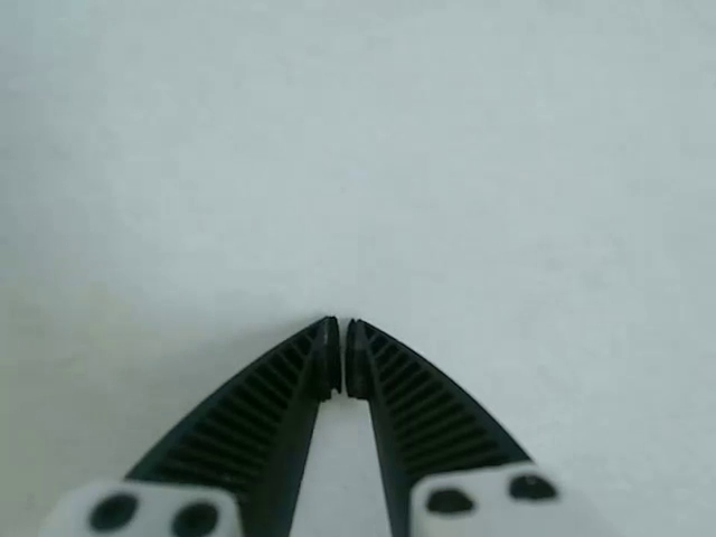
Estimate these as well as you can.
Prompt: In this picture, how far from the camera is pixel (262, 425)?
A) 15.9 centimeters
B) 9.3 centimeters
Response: B)

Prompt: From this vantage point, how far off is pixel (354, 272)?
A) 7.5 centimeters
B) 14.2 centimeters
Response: B)

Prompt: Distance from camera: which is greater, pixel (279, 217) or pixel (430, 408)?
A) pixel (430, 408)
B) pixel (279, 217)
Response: B)

